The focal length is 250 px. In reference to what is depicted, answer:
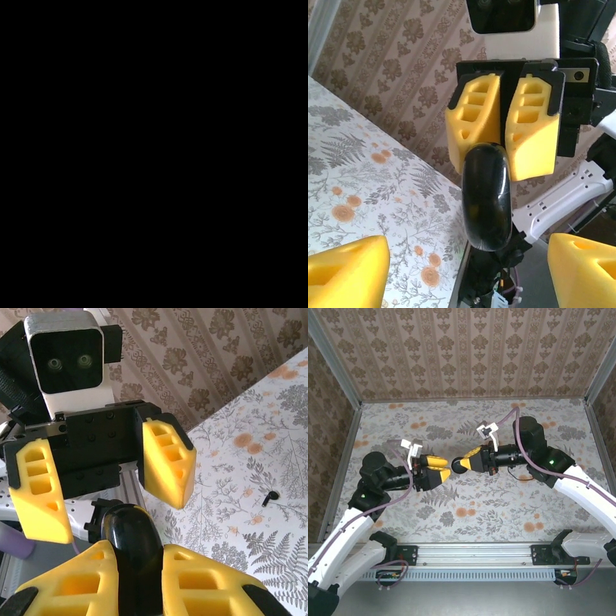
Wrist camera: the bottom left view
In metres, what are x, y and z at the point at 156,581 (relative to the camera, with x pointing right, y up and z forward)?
(0.001, -0.038, 0.080)

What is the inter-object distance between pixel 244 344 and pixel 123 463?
62.6cm

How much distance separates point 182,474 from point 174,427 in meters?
0.039

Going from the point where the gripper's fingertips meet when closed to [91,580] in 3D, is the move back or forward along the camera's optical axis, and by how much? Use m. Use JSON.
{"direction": "back", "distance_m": 0.022}

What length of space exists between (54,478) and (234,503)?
0.412 metres

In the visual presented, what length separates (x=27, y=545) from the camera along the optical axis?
0.732 meters

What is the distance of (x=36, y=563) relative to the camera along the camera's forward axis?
70.3 centimetres

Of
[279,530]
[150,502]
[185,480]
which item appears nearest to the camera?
[185,480]

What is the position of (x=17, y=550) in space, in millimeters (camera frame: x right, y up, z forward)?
(-403, -261, 710)

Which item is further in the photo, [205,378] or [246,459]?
[205,378]

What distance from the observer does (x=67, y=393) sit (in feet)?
0.548

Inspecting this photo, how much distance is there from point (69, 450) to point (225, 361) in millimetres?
627

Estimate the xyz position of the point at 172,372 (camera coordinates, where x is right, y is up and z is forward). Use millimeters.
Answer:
(48, 238, 669)

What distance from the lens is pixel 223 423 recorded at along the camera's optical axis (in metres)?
0.637

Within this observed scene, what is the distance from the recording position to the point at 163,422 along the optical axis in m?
0.173

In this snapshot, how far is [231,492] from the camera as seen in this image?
0.501 meters

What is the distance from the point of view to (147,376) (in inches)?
25.93

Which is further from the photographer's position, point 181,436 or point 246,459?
point 246,459

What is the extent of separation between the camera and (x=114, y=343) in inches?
6.32

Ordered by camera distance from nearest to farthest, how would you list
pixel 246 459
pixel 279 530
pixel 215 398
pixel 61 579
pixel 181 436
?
pixel 61 579
pixel 181 436
pixel 279 530
pixel 246 459
pixel 215 398

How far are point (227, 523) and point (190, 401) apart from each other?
39.1 centimetres

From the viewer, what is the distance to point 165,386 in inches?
27.02

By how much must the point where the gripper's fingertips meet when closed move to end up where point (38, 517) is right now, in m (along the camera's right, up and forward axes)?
(-0.052, 0.008, 0.026)

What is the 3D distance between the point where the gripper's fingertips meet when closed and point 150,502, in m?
0.522

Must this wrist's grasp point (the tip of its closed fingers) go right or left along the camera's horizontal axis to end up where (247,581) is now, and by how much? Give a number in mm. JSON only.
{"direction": "right", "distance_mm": 30}

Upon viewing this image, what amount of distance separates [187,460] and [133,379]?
0.552 metres

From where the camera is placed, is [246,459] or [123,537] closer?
[123,537]
